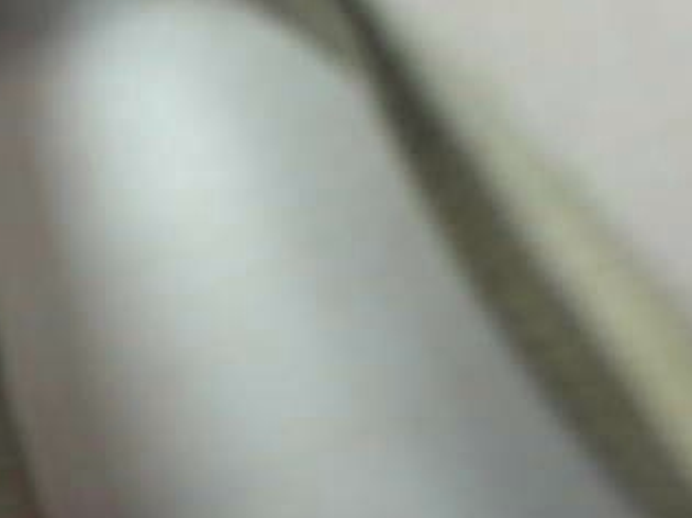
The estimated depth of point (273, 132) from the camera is 164 millimetres.
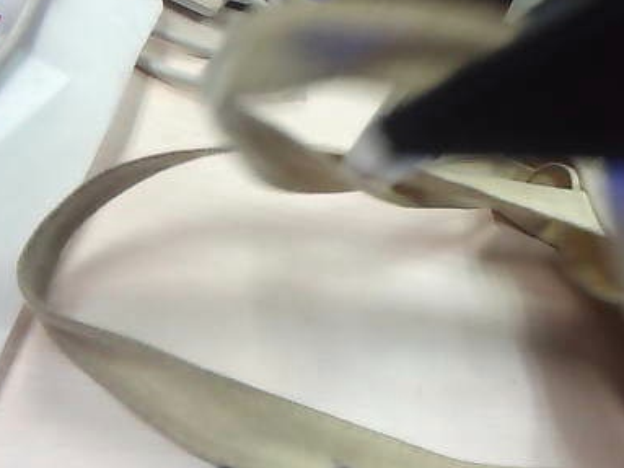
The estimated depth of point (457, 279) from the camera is 359 millimetres.
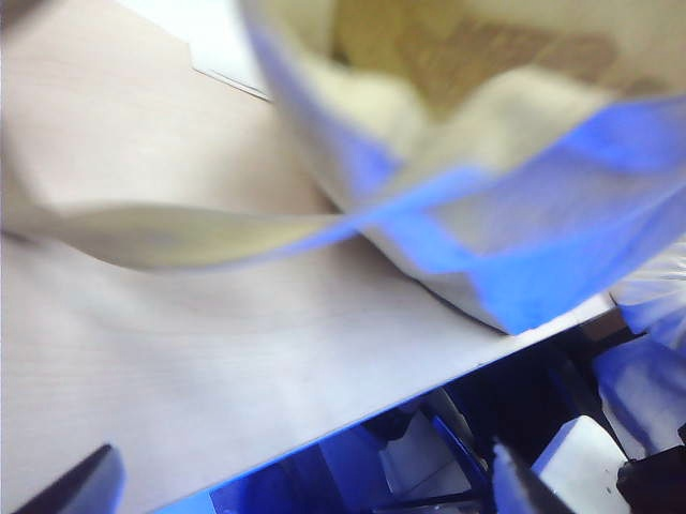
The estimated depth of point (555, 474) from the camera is 443 millimetres.
